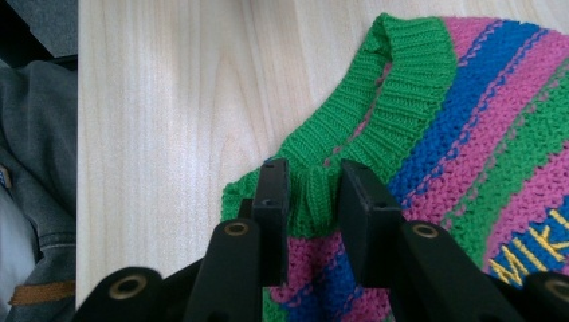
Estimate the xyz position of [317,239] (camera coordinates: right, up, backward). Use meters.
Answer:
(0.010, -0.023, -0.085)

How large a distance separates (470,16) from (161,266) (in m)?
0.18

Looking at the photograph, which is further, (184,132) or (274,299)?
(184,132)

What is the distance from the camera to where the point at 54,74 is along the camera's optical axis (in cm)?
24.2

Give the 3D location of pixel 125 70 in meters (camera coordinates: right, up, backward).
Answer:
(-0.075, 0.043, -0.137)

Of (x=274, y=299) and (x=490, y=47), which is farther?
(x=490, y=47)

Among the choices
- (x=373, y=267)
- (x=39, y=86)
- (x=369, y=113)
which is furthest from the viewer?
(x=39, y=86)

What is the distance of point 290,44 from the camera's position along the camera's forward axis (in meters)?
0.14

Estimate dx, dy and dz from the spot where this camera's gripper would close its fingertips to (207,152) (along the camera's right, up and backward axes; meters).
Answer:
(-0.042, 0.010, -0.015)

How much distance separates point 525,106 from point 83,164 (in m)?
0.17

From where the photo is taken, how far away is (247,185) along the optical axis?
0.324ft

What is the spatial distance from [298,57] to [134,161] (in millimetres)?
88

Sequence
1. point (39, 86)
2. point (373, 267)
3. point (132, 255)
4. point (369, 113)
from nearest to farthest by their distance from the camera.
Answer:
point (373, 267), point (369, 113), point (132, 255), point (39, 86)

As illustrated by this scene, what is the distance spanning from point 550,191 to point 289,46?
0.12m

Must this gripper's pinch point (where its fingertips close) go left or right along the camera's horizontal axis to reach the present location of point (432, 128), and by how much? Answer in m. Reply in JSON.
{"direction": "right", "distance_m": 0.043}

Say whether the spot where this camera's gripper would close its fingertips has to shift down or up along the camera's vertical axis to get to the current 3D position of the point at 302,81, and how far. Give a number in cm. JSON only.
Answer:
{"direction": "up", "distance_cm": 4.3}

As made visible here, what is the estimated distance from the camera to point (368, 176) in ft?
0.26

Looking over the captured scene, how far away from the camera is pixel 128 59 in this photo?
0.452ft

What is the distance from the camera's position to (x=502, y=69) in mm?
107

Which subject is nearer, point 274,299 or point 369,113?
point 274,299

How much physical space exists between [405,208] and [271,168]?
1.60 inches

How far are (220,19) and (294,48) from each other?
40 millimetres

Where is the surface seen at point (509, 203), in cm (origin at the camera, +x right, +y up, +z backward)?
(7.5, -1.4, -9.7)

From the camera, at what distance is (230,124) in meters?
0.13

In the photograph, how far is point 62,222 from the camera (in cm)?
21.0

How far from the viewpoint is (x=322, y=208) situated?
0.09 meters

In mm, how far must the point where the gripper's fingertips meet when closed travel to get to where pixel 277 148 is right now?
23
